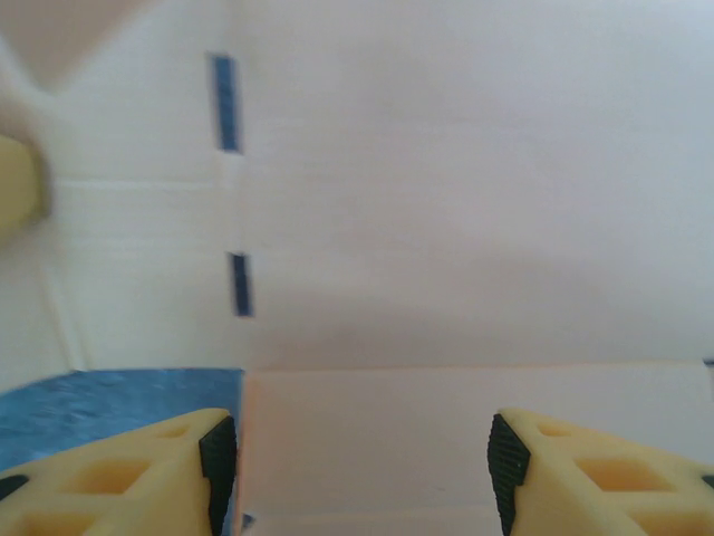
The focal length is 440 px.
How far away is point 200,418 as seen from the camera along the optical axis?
0.274 ft

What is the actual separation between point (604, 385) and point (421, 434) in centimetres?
5.7

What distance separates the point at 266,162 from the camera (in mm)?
102

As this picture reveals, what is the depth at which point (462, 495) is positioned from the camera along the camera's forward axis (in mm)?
115

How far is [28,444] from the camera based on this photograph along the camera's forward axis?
117mm

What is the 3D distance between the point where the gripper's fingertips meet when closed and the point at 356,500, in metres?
0.032

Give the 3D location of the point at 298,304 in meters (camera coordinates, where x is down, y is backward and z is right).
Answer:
(0.011, -0.119, -0.017)

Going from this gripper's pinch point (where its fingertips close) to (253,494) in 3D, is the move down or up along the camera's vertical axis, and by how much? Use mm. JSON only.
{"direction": "down", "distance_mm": 22}

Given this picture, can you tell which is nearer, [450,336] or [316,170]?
[316,170]

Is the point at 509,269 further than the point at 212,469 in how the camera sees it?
Yes

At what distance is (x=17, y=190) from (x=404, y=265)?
89 millimetres

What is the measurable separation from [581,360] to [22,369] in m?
0.158

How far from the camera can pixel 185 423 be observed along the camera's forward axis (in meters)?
0.081

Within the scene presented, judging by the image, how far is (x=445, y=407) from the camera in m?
0.122

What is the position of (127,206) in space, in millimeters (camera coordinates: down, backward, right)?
(-14, -104, -56)

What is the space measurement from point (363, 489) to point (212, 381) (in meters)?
0.050

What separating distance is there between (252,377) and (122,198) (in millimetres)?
57

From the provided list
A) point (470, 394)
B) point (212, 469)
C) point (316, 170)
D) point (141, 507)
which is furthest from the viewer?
point (470, 394)

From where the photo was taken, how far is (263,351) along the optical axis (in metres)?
0.122

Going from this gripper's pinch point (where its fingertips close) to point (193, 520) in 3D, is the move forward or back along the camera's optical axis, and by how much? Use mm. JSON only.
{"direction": "back", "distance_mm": 21}

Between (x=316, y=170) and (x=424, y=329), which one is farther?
(x=424, y=329)

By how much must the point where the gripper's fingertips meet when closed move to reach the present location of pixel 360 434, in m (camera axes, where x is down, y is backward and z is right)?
(0.011, -0.025, -0.001)

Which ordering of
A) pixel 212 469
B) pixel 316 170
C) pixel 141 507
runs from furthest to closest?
pixel 316 170
pixel 212 469
pixel 141 507

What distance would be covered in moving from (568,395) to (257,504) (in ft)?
0.295

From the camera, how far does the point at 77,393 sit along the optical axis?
0.397 ft

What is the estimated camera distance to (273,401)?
11.8cm

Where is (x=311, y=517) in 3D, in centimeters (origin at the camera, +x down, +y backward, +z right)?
(6.3, -10.7, -1.2)
